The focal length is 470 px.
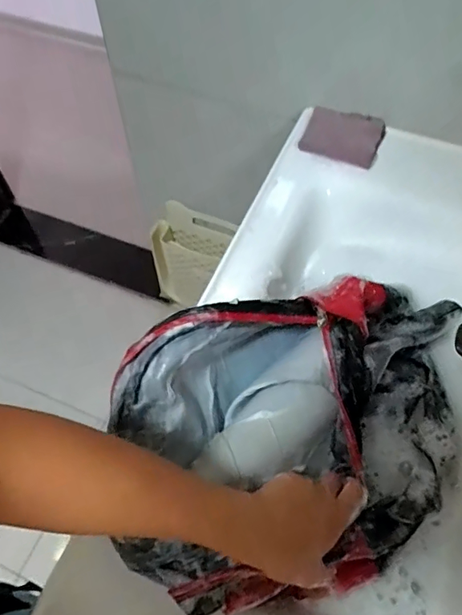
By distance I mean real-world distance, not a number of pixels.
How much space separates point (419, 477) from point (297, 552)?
187 mm

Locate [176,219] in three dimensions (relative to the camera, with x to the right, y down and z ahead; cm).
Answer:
(-13.6, -22.3, 118.4)

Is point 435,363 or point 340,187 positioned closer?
point 435,363

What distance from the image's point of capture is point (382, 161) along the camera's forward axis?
2.336ft

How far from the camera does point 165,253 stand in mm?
1188

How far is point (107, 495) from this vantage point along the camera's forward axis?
312 mm

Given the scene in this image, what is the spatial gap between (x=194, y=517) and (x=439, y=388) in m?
0.354

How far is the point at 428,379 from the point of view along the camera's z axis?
1.859 feet

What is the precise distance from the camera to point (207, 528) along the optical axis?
1.184 ft

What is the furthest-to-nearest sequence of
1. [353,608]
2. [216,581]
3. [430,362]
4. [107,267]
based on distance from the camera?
[107,267] > [430,362] > [353,608] > [216,581]

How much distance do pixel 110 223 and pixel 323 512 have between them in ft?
4.386

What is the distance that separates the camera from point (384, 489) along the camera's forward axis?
516mm

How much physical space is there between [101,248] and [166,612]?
54.49 inches

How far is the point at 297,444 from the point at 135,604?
0.671ft

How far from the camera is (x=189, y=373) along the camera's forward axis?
0.470 metres

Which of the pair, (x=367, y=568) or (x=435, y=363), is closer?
(x=367, y=568)

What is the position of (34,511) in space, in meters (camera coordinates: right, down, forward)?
(-0.122, 0.127, 0.294)

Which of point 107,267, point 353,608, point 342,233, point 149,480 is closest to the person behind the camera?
point 149,480

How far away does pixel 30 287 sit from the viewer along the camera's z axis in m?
1.598

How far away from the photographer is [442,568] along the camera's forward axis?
0.482m

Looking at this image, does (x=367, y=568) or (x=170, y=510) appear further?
(x=367, y=568)

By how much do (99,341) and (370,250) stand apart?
45.80 inches

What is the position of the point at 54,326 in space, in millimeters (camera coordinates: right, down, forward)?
(-600, 64, 1603)
